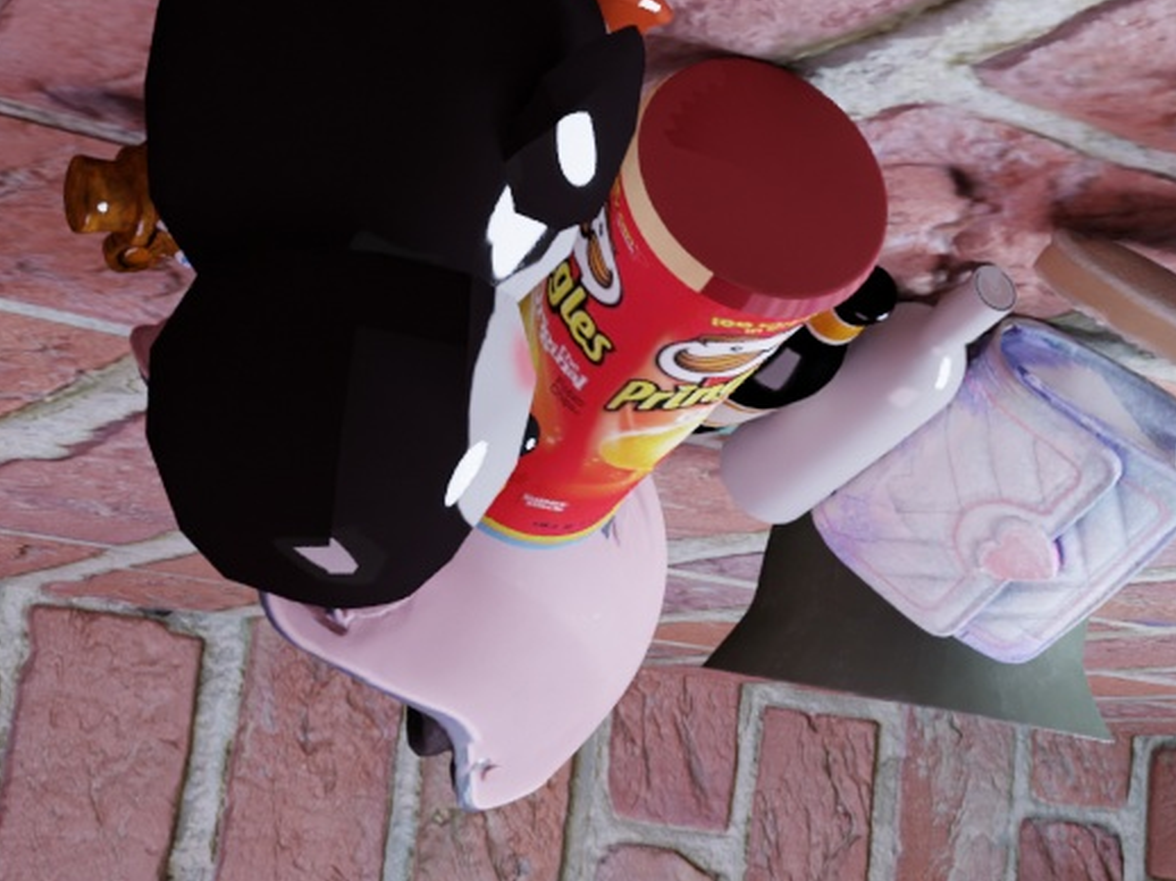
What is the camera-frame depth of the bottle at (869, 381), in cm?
91.4
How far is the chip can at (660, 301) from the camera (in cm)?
71.0
